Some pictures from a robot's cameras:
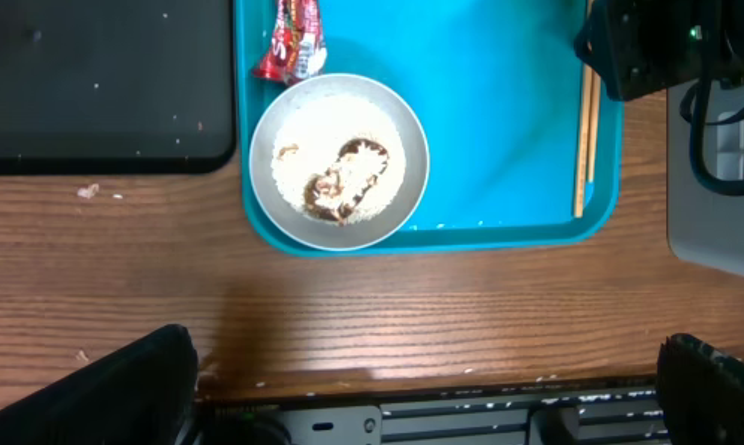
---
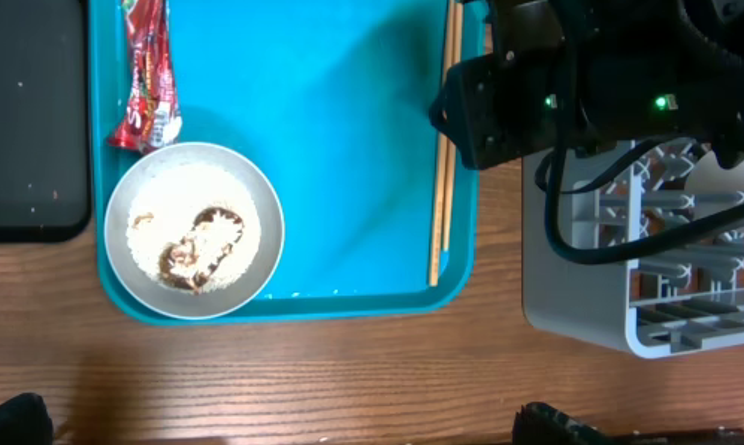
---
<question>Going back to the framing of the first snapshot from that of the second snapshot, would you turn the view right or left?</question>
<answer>left</answer>
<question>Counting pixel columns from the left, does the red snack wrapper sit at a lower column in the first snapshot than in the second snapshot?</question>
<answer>no</answer>
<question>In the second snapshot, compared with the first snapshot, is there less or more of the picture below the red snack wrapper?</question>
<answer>less</answer>
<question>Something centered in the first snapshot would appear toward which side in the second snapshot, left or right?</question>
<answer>left</answer>
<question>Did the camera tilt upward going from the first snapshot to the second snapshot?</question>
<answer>yes</answer>
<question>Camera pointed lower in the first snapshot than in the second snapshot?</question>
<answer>yes</answer>
